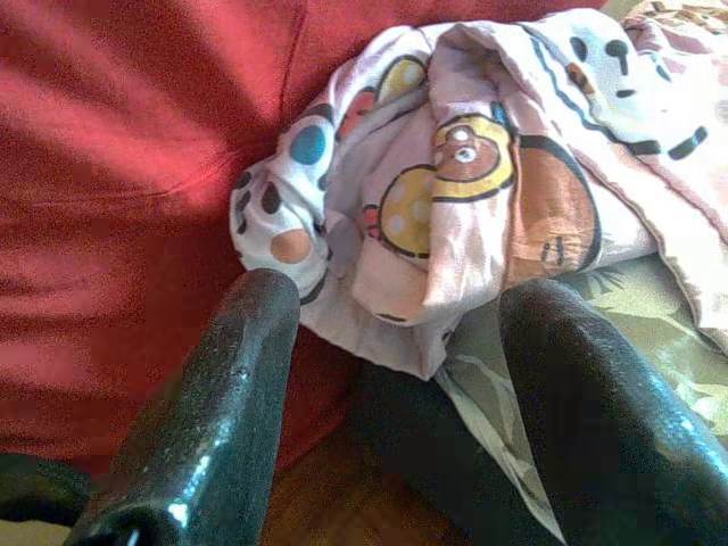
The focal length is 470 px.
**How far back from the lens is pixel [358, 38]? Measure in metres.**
Maybe 0.353 metres.

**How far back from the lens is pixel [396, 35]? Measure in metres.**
Maybe 0.365 metres.

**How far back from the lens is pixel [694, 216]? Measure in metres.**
Maybe 0.312 metres.

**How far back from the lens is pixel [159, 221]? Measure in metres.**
Maybe 0.283 metres.

